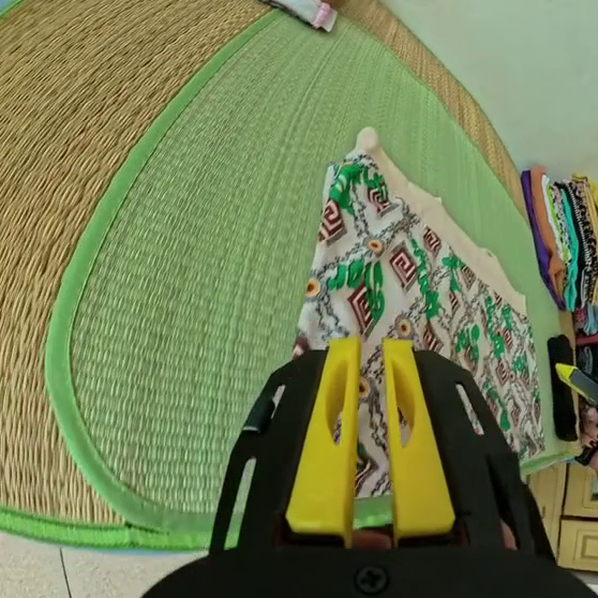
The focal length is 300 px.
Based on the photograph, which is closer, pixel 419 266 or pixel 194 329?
pixel 194 329

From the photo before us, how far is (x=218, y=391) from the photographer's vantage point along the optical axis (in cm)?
25.4

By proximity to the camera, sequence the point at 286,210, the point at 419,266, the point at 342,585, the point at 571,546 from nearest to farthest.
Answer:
1. the point at 342,585
2. the point at 286,210
3. the point at 419,266
4. the point at 571,546

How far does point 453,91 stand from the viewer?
0.898 meters

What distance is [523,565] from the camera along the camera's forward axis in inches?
1.21

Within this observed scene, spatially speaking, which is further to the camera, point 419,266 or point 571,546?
point 571,546

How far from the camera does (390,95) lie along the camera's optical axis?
61.9 centimetres

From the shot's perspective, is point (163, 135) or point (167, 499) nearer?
point (167, 499)

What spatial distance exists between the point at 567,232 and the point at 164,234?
1.491 metres

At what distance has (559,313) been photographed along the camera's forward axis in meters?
1.193

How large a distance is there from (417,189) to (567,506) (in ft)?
9.114

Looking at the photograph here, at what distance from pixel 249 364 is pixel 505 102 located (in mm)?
1498

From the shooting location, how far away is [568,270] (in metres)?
0.953

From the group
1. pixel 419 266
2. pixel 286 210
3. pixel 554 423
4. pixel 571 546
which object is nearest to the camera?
pixel 286 210

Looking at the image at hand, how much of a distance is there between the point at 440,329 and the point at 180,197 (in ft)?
1.344

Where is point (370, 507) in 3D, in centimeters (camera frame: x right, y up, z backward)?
(6.9, -22.7, -27.1)

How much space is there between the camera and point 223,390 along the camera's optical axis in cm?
25.7

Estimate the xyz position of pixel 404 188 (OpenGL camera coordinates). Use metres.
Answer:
(0.172, 0.198, -0.487)

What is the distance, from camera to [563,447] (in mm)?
834

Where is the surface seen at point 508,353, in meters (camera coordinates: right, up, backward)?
(0.508, -0.119, -0.605)

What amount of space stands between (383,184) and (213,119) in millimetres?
260

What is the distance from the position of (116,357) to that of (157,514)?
12.5cm

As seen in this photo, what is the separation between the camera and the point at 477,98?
1027mm
